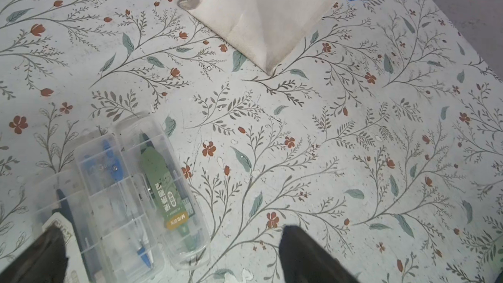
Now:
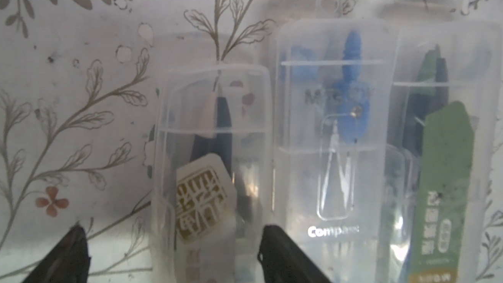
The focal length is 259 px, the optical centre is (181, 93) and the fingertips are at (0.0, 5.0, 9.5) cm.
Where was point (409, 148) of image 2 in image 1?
[140, 170]
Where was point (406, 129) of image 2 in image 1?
[138, 164]
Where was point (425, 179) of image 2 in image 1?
[150, 180]
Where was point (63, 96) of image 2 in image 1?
out of view
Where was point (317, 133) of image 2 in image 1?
[103, 182]
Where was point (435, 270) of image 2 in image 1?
[176, 216]
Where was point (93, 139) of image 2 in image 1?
[5, 238]
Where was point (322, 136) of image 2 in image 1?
[105, 183]
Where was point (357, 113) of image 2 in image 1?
[116, 167]
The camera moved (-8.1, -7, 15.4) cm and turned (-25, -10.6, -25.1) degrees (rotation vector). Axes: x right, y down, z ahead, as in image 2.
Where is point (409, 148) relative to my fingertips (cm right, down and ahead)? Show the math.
Same point in image 1: (140, 170)
Lens distortion: small
With the camera's turn undone = (140, 170) rotated by (25, 10.6, 25.1) degrees = (184, 44)
Shift in x = 184 - 409 = -225 px
Pixels from centre = 184 - 181 = 3 px
Depth = (focal length × move right - pixels from centre × move ahead) / shift = (259 × (-8.1) - 3 × 15.4) / (-225) = (-2097.9 - 46.2) / (-225) = -2144.1 / (-225) = 9.5 cm
Right of the camera ≈ 8.4 cm
Down from the camera ≈ 1.9 cm
From the fingertips = (right, down, depth) - fingertips = (8.4, 1.9, 9.5) - (0.0, 5.0, 9.5) = (8.4, -3.1, 0.0) cm
Is that point where the fingertips would close? no
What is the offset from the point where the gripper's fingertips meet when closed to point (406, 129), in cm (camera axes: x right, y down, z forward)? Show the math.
Same point in image 1: (138, 164)
Lens distortion: small
With the camera's turn undone = (138, 164) rotated by (25, 10.6, 25.1) degrees = (185, 38)
Shift in x = 185 - 406 = -221 px
Pixels from centre = 185 - 181 = 4 px
Depth = (focal length × move right - pixels from centre × move ahead) / shift = (259 × (-8.1) - 4 × 15.4) / (-221) = (-2097.9 - 61.6) / (-221) = -2159.5 / (-221) = 9.8 cm
Right of the camera = (x - centre x) × depth / focal length = (406 - 181) × 9.8 / 259 = 8.5 cm
Down from the camera = (y - centre y) × depth / focal length = (129 - 93) × 9.8 / 259 = 1.4 cm
From the fingertips = (right, down, depth) - fingertips = (8.5, 1.4, 9.8) - (0.0, 5.0, 9.5) = (8.5, -3.6, 0.3) cm
Is that point where the fingertips would close? no
